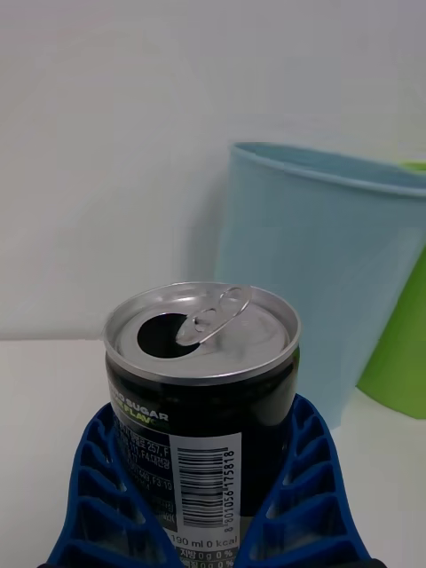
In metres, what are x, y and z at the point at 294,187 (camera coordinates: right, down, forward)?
(0.049, -0.058, 0.207)

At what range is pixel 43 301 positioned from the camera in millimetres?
359

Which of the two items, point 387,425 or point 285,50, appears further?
point 387,425

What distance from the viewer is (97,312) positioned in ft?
1.24

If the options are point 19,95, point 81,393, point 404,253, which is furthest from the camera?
point 81,393

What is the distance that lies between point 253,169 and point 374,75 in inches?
7.67

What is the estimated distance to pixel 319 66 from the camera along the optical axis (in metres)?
0.30

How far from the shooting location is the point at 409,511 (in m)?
0.26

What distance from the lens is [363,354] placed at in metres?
0.28

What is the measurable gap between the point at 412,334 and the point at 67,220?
337 millimetres

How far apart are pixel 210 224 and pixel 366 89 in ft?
0.63

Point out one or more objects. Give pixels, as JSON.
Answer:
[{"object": "can", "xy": [202, 390]}]

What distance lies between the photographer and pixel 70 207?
320mm

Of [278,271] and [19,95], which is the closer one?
[278,271]

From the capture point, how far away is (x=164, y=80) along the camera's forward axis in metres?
0.29

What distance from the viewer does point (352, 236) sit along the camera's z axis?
209 mm

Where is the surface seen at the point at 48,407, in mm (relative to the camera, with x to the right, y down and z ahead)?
(-141, 106, 300)

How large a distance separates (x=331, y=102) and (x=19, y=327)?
384mm
